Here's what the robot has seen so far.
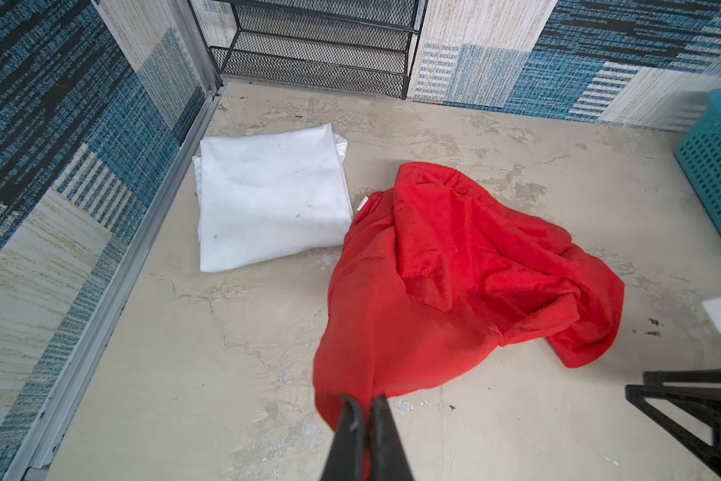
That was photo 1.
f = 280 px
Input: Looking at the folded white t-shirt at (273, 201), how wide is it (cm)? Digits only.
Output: 22.2
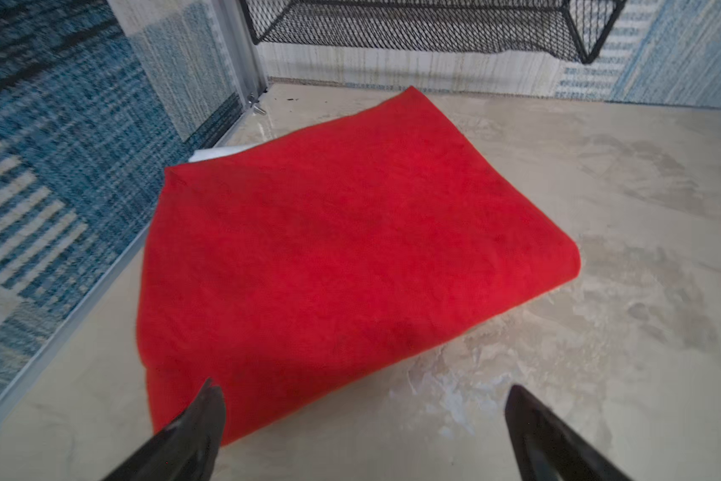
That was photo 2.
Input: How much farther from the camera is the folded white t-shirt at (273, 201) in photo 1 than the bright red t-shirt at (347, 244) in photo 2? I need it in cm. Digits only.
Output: 26.1
